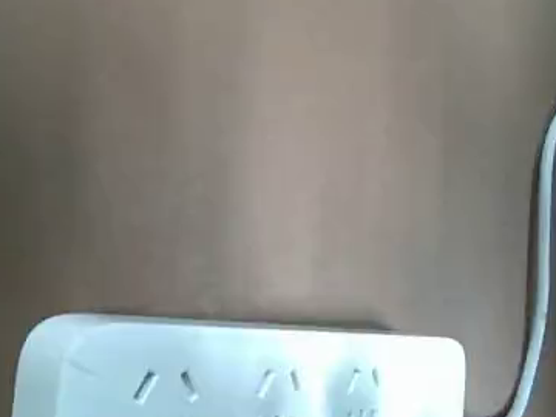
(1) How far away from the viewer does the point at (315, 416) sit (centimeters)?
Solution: Roughly 18.5 cm.
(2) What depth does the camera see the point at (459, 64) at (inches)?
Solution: Roughly 12.7 in.
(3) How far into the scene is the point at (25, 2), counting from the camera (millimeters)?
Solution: Roughly 162 mm.
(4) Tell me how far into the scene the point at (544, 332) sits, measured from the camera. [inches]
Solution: Roughly 14.9 in.
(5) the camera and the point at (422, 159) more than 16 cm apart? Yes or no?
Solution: Yes.
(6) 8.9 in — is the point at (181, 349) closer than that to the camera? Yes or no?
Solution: Yes.
